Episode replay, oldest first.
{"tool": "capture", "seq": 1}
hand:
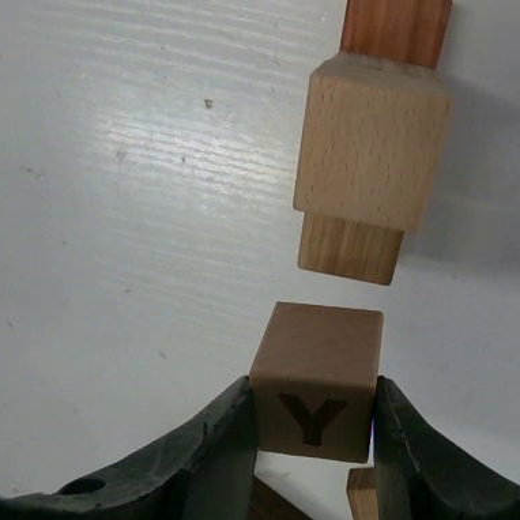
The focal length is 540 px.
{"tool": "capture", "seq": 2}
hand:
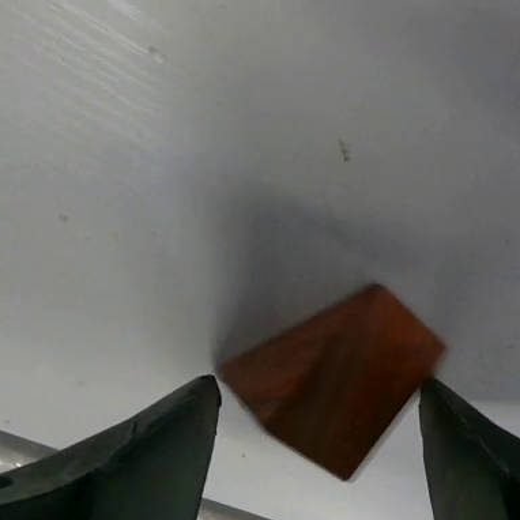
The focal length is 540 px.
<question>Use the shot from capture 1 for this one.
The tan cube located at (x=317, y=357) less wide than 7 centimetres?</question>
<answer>Yes.</answer>
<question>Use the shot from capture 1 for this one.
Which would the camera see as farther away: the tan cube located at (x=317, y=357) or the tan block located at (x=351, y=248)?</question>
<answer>The tan block lies farther out.</answer>
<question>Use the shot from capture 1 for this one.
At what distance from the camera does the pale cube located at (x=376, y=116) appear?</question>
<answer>Its depth is about 11.1 centimetres.</answer>
